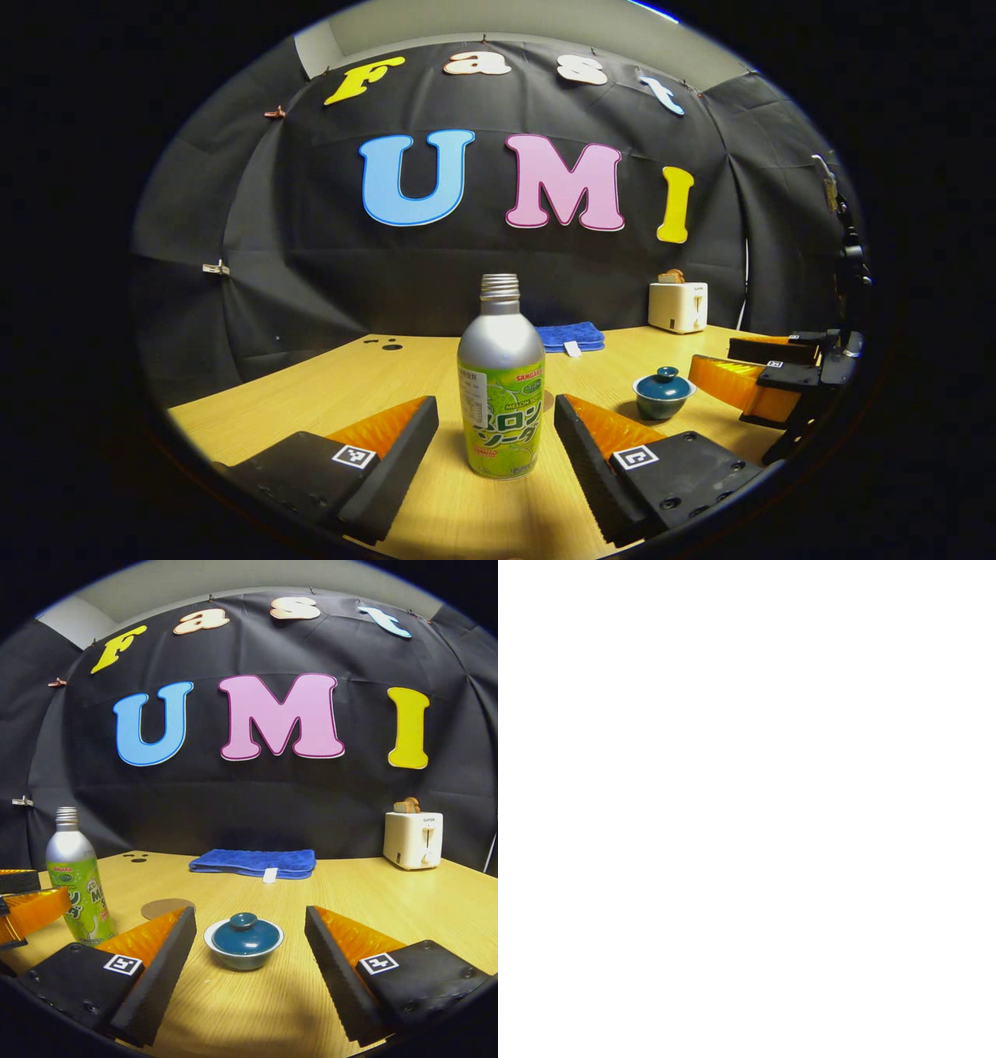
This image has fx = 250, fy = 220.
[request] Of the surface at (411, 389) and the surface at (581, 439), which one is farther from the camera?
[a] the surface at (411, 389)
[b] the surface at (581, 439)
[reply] [a]
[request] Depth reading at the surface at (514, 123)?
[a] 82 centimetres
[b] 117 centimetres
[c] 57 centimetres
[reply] [c]
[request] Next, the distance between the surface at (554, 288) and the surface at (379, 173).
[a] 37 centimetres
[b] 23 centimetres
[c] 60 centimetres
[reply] [c]
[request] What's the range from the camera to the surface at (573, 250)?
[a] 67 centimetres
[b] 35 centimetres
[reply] [a]
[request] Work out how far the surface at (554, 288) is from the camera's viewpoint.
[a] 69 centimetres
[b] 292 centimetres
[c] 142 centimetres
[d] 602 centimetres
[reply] [a]
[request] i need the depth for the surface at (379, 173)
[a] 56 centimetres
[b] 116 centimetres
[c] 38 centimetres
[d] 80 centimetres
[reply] [a]
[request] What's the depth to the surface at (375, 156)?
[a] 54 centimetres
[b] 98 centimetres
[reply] [a]
